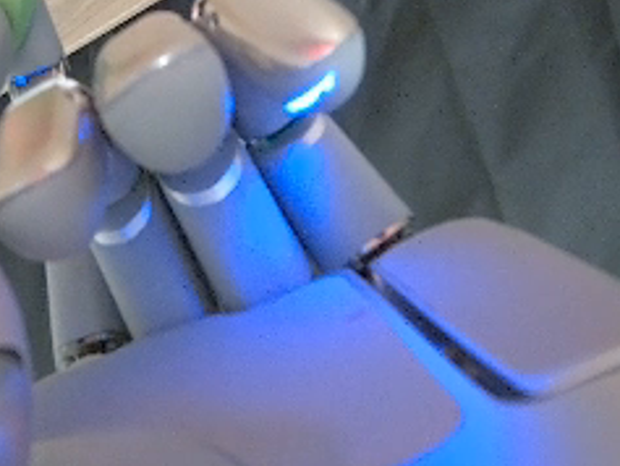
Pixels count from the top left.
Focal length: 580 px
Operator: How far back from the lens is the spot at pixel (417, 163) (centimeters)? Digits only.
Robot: 51.8
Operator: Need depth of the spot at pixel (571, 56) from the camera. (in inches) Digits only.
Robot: 18.8
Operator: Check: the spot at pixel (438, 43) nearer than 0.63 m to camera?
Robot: yep
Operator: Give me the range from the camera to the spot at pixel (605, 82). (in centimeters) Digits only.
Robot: 47.7
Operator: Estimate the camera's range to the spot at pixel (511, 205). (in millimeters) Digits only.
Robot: 508
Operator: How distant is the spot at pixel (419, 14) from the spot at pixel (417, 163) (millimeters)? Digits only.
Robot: 110
